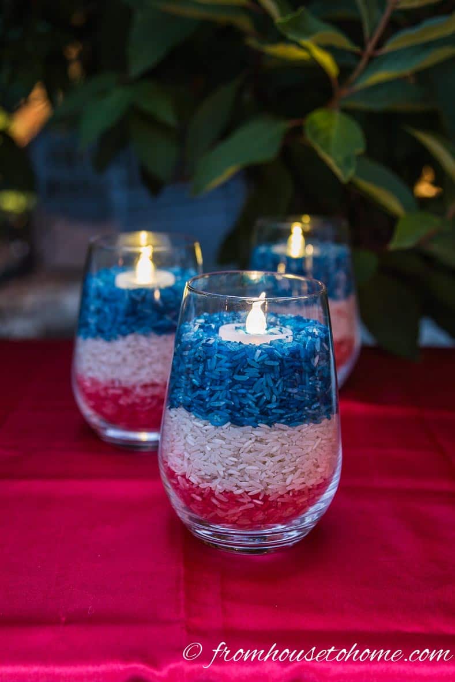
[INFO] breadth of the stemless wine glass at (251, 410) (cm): 9
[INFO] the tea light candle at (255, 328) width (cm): 4
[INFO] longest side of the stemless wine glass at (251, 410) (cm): 14
